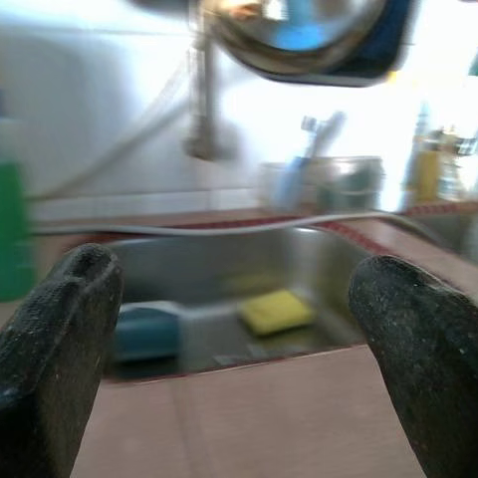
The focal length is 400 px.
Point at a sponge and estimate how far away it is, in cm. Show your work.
Position in the image: (274, 310)
Edges: (242, 322), (309, 303)
Size in pixels = sqrt((309 - 242)^2 + (322 - 303)^2) = 70 px
Physical size: about 11.7 cm
Depth = focal length * physical size / size in pixels = 400 * 11.7 / 70 = 66.9 cm
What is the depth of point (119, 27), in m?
0.572
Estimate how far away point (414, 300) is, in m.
0.077
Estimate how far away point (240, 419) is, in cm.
25.3
